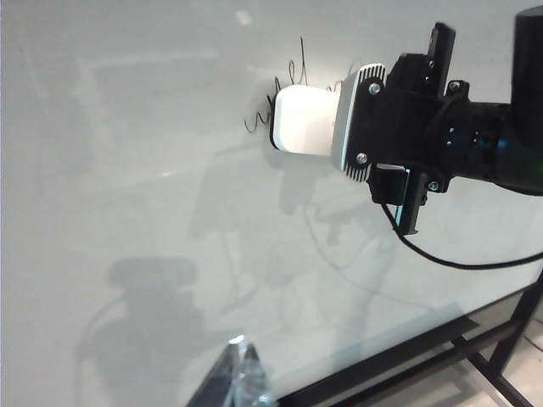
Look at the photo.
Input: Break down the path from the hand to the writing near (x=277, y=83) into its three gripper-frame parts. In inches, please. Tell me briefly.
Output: You'd move 0.2 inches right, 0.1 inches up and 12.0 inches forward.
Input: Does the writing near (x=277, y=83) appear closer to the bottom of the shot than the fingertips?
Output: No.
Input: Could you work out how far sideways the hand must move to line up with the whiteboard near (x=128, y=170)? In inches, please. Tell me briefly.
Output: Estimate: 4.9 inches left.
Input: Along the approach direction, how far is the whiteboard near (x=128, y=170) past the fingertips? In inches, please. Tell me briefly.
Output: Roughly 9.7 inches.
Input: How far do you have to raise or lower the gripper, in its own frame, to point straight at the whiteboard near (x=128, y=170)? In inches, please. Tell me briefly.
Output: Shift 2.3 inches down.
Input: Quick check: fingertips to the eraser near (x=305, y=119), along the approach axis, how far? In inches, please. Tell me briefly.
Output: Around 12.2 inches to go.
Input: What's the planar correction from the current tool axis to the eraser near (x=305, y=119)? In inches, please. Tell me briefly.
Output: Move 1.3 inches right and 1.3 inches down.
